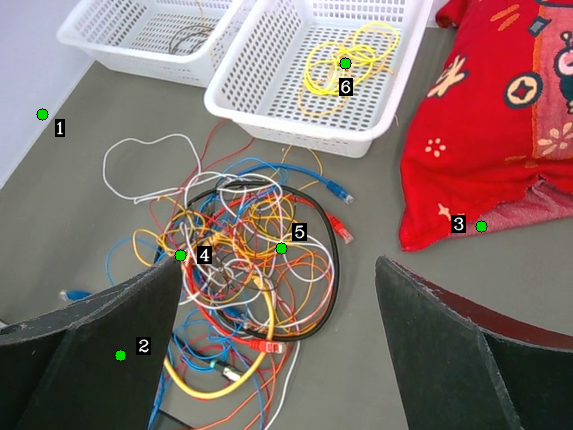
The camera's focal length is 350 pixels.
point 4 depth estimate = 0.515 m
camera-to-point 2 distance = 0.093 m
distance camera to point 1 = 0.763 m
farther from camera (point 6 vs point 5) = Point 6
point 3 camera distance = 0.430 m
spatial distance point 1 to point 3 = 0.879 m
